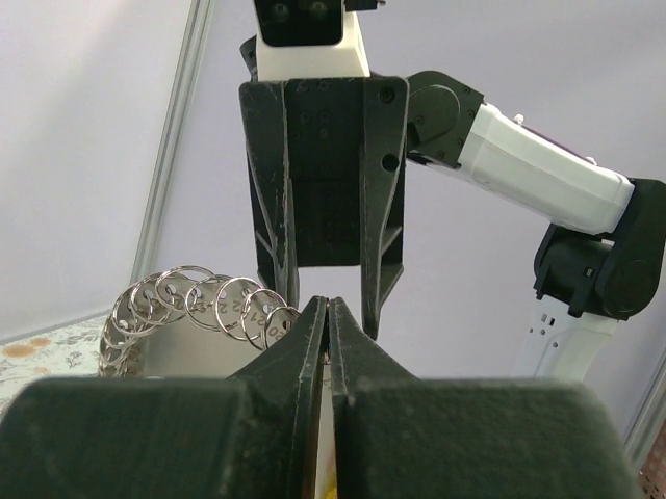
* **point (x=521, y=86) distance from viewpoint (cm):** 69.6
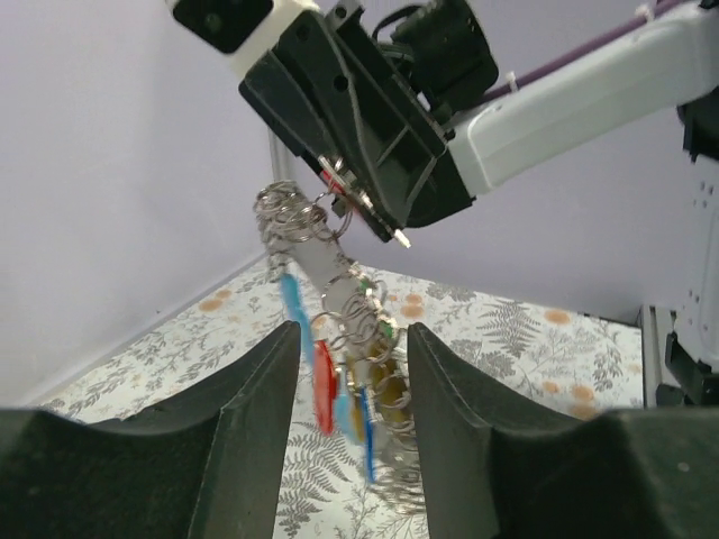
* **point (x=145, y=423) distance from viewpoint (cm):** 6.6
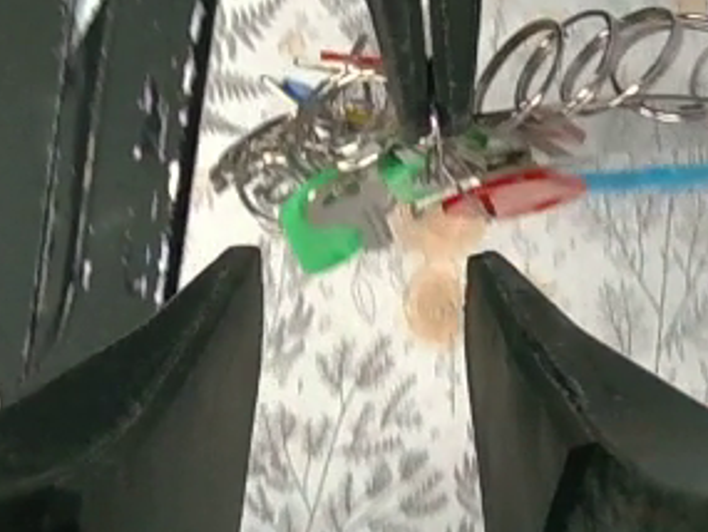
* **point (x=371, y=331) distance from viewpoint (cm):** 41.5
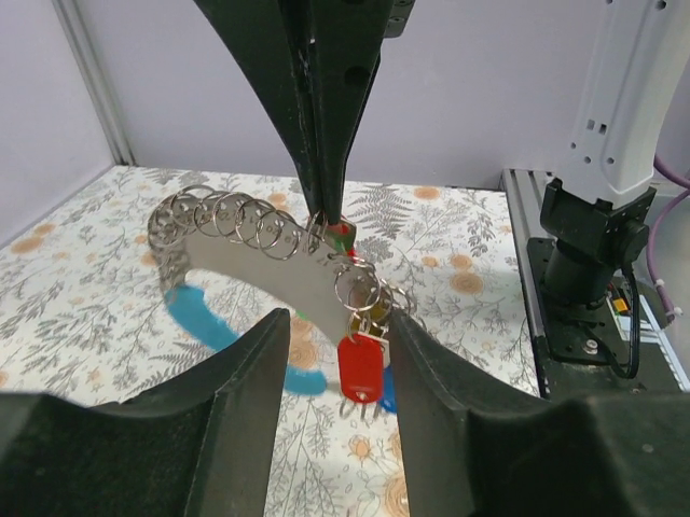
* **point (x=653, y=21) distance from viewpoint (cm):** 27.2
